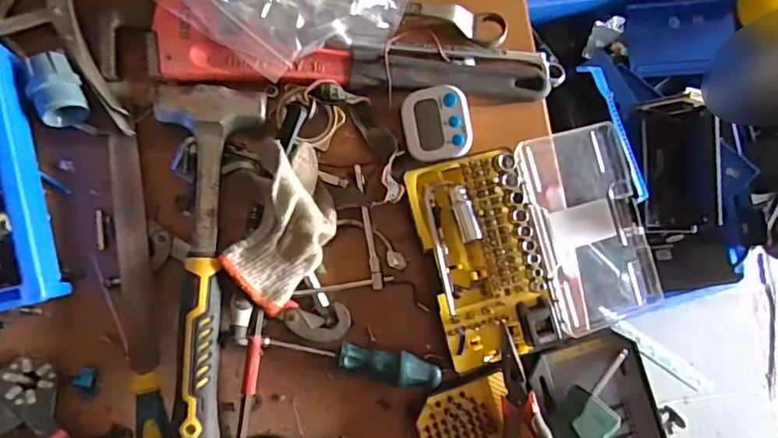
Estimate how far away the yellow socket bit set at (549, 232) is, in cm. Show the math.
Opposite edges: (437, 300), (648, 244)
True size parallel to the image plane ≈ 20.4 cm
Size in the image = √((648 - 437)² + (300 - 244)²) = 218 px
Focal length ≈ 520 px
Depth = focal length · true size / size in the image = 520 · 20.4 / 218 = 48.7 cm
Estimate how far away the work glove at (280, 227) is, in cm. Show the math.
Opposite edges: (307, 144), (262, 308)
True size parallel to the image plane ≈ 14.5 cm
Size in the image = √((307 - 262)² + (308 - 144)²) = 170 px
Depth = focal length · true size / size in the image = 520 · 14.5 / 170 = 44.4 cm
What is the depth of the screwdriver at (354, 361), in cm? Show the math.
Opposite edges: (264, 345), (442, 372)
True size parallel to the image plane ≈ 15.9 cm
Size in the image = √((442 - 264)² + (372 - 345)²) = 180 px
Depth = focal length · true size / size in the image = 520 · 15.9 / 180 = 45.9 cm
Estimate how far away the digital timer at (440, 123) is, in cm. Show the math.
Opposite edges: (436, 85), (436, 161)
True size parallel to the image plane ≈ 7.0 cm
Size in the image = 161 - 85 = 76 px
Depth = focal length · true size / size in the image = 520 · 7.0 / 76 = 47.9 cm
